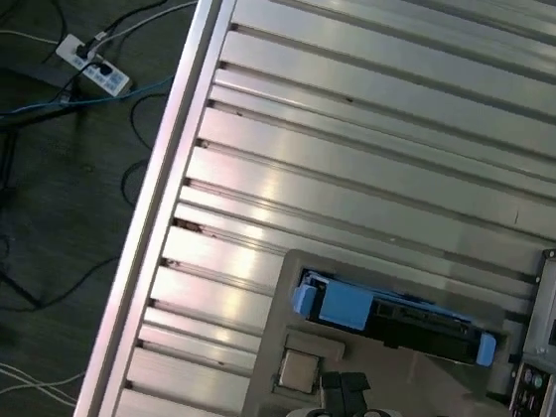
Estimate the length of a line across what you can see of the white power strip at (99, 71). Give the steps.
Real size ≈ 24.0 cm
Endpoints: (61, 42), (126, 91)
Size in pixels = √((126 - 61)² + (91 - 42)²) = 81 px
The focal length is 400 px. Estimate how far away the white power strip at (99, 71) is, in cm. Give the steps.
Distance = focal length × real size / size in pixels = 400 × 24.0 / 81 = 118.5 cm
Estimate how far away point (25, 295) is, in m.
1.161
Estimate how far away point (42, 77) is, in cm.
115.7
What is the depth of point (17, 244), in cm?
118.5
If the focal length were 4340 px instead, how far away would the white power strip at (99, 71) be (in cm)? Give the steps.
Distance = focal length × real size / size in pixels = 4340 × 24.0 / 81 = 1285.9 cm
